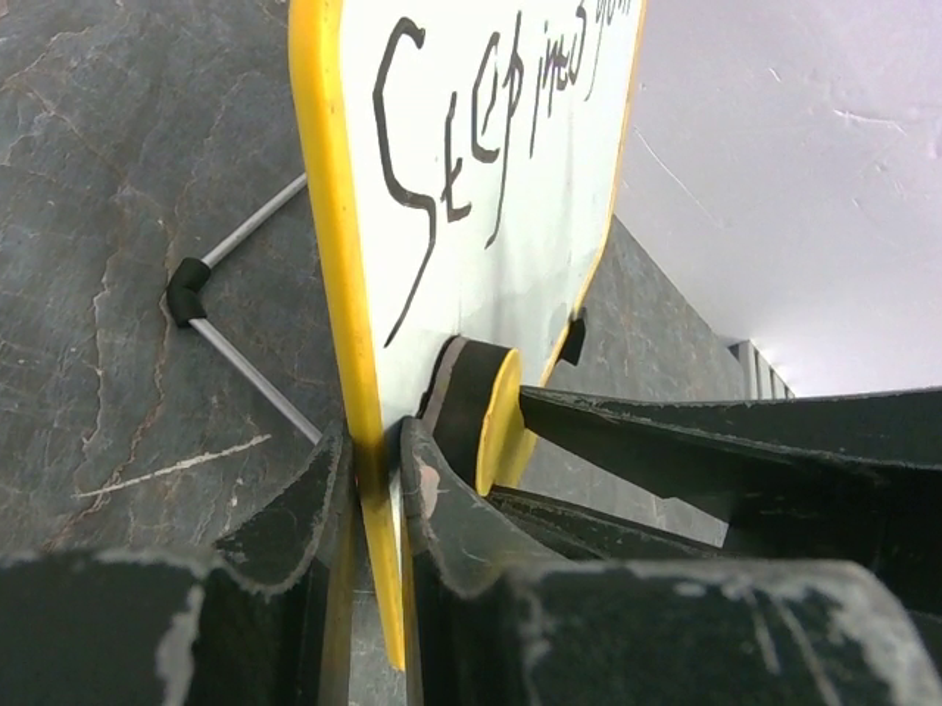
To centre the small stand at x=190, y=275 in the next shot, should the wrist yaw left or right? -> left
If this photo were cropped to just its left half, would most of the small stand at x=190, y=275 survive the crop? -> yes
